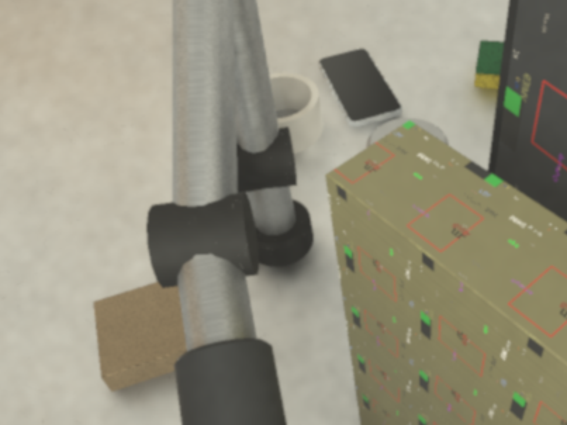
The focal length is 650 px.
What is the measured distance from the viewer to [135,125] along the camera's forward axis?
0.821m

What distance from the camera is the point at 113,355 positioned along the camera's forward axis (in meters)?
0.567

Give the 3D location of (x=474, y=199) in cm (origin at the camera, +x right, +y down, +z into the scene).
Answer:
(8.5, -0.6, 27.9)

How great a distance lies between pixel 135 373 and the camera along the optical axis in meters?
0.564

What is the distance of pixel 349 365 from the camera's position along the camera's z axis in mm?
553

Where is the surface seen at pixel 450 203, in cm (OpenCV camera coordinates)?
(7.4, -0.4, 27.9)

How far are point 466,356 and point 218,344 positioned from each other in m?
0.133

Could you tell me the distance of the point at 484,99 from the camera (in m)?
0.763

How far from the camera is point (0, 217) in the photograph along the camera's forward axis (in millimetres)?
744

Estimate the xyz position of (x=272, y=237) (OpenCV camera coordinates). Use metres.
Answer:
(-0.009, 0.024, 0.619)

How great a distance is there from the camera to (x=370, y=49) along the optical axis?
86.2 cm

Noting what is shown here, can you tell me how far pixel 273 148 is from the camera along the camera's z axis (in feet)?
1.805

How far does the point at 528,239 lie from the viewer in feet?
0.851
